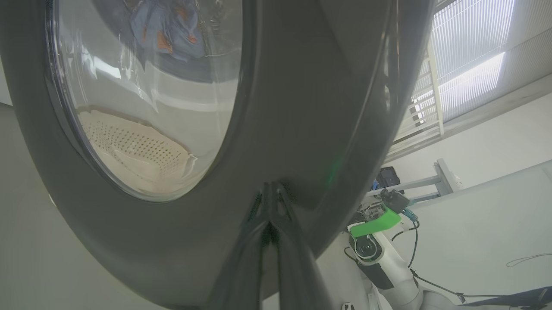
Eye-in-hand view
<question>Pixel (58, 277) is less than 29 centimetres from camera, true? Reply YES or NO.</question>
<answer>NO</answer>
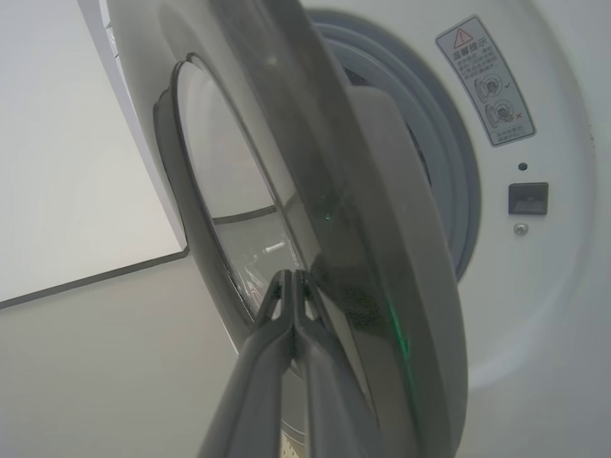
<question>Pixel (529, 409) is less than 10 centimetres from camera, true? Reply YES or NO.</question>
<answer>NO</answer>
